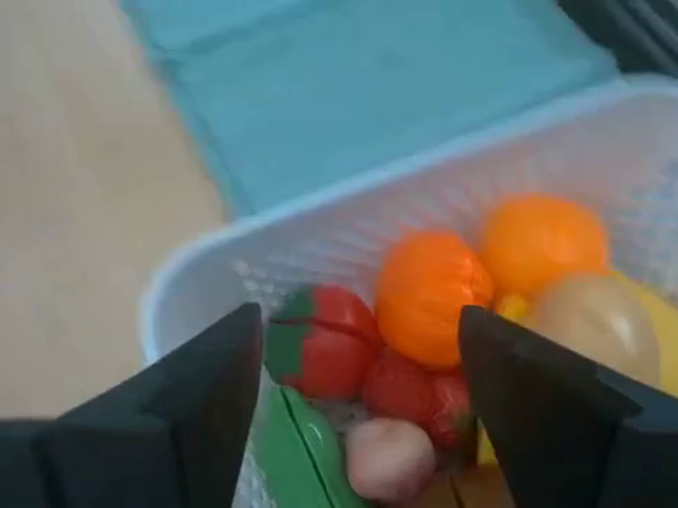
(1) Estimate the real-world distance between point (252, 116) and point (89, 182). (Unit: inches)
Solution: 3.6
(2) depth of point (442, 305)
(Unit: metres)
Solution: 0.163
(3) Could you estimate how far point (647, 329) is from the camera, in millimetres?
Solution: 149
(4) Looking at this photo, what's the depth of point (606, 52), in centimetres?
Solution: 27.4
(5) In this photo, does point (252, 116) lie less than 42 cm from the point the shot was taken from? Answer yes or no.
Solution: Yes
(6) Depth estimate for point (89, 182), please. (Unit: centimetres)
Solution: 23.1
